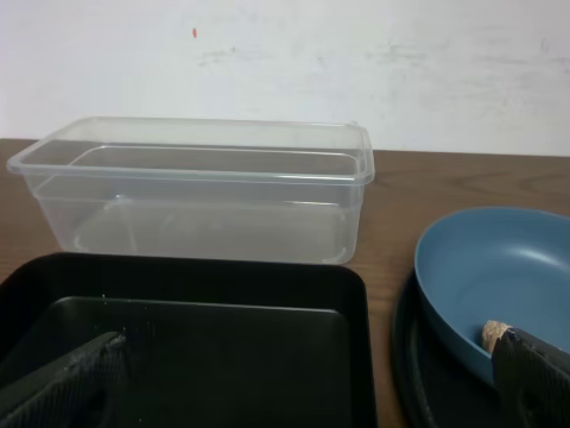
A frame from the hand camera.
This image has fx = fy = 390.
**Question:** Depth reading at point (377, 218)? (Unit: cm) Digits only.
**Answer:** 43.5

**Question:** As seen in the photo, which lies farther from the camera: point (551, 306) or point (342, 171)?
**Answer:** point (342, 171)

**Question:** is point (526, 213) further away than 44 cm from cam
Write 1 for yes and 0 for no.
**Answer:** 0

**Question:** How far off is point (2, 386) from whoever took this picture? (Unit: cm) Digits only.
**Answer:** 27.2

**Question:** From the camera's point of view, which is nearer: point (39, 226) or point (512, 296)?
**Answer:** point (512, 296)

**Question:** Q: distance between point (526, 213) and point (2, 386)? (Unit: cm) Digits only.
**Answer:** 43.5

